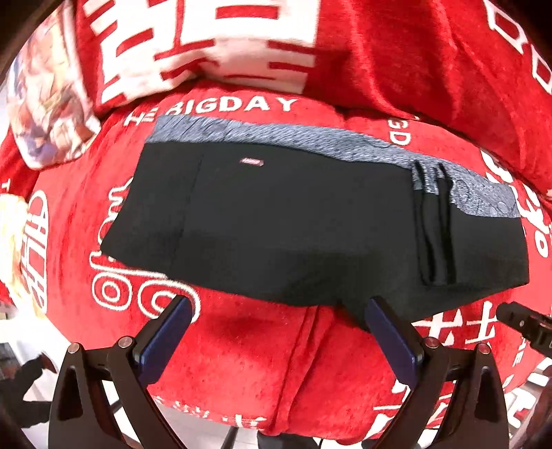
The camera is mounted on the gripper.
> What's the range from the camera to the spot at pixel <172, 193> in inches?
7.8
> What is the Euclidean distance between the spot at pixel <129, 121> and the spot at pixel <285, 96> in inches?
10.1
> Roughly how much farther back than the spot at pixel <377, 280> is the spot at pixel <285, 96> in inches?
2.8
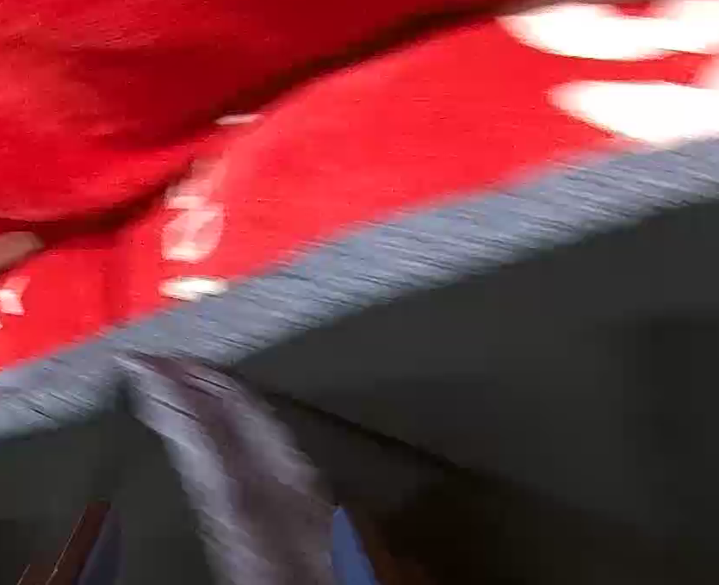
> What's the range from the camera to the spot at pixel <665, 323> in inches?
5.8
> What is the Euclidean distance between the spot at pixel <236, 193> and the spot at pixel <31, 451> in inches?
7.3
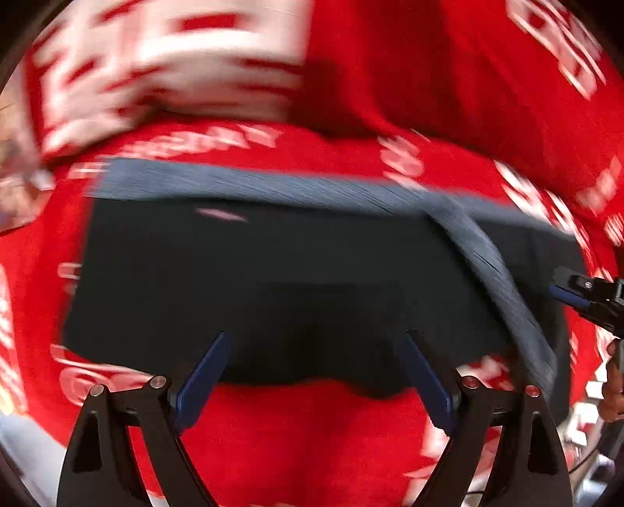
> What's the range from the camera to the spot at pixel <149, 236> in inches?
7.2
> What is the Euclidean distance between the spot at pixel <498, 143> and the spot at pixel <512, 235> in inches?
5.5
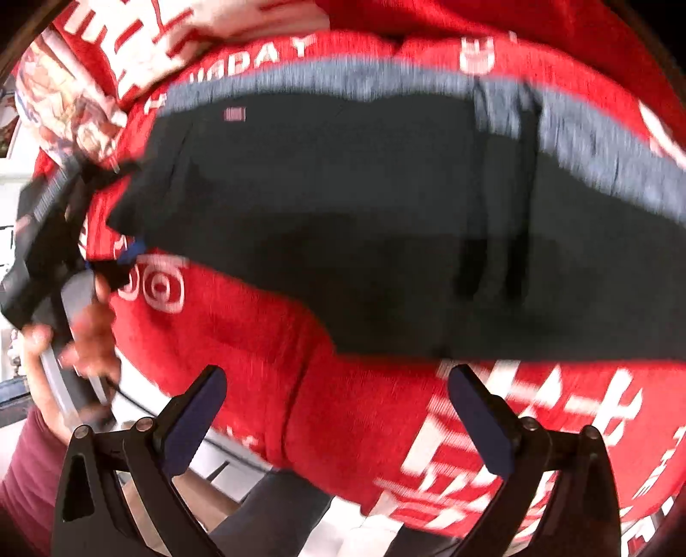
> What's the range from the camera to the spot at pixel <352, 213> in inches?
6.2
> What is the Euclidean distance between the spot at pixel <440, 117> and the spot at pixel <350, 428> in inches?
9.0
